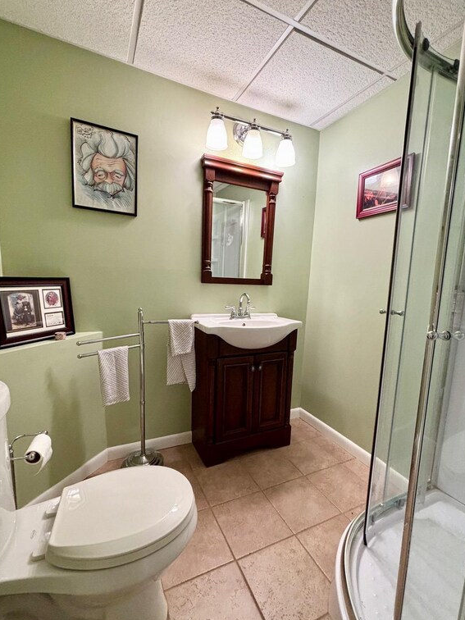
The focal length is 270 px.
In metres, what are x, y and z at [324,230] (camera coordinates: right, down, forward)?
(0.69, -0.59, 2.10)

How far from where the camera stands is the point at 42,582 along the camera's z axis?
2.20 ft

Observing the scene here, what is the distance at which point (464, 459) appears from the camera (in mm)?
1141

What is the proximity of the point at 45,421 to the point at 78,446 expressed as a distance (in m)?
0.29

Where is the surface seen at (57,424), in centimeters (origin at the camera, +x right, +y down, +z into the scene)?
(-89, 59, 138)

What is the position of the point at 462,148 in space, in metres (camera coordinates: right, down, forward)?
(0.74, -0.51, 0.90)

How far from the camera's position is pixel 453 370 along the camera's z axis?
128 centimetres

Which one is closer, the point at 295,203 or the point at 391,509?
the point at 391,509

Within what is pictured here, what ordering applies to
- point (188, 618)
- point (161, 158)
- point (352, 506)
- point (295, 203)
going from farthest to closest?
point (295, 203)
point (161, 158)
point (352, 506)
point (188, 618)

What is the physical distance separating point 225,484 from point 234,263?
1386 millimetres

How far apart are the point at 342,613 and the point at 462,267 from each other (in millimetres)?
1342

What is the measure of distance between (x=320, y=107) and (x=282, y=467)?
7.59ft

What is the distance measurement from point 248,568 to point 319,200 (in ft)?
7.39

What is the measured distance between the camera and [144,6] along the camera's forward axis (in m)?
1.19

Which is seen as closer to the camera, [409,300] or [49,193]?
[409,300]

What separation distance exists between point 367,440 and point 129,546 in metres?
1.56

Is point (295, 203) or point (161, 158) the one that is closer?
point (161, 158)

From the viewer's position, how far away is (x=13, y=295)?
1285mm

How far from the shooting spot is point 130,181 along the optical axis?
1593 mm

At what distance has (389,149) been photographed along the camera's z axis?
63.7 inches

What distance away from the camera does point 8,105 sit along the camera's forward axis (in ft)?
4.36

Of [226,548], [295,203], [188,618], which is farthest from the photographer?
[295,203]

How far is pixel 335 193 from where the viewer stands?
1.99 meters
